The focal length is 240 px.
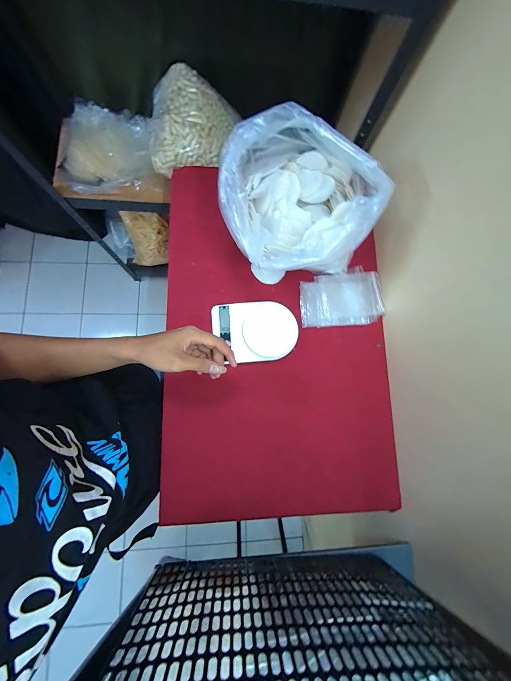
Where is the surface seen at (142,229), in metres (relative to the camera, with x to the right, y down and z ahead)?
(-0.482, -0.477, 1.035)

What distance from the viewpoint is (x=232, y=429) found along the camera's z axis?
1.724 feet

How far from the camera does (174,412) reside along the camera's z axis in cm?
51.6

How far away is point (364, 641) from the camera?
278 mm

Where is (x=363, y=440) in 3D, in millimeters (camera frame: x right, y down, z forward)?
(230, 214, 517)

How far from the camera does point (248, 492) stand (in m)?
0.495

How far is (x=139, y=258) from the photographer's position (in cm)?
120.3

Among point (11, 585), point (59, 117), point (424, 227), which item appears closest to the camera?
point (11, 585)

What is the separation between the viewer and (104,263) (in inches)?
57.58

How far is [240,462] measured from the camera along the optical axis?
514 millimetres

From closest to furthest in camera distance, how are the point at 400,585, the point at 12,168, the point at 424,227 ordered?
1. the point at 400,585
2. the point at 424,227
3. the point at 12,168

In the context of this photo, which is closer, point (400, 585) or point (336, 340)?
point (400, 585)

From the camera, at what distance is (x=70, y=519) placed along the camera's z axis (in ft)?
0.723

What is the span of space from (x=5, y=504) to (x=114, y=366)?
19.8 cm

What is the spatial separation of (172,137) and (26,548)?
86.8 centimetres

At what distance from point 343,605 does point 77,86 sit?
56.45 inches

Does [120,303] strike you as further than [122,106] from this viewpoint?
Yes

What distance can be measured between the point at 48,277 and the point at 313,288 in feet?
5.322

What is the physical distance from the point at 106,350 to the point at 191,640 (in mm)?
358

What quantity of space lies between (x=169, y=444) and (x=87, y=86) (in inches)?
44.42

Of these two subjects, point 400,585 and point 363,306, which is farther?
point 363,306

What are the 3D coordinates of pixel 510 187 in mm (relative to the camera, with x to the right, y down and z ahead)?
(422, -253, 400)

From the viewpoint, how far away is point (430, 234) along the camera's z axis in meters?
0.497
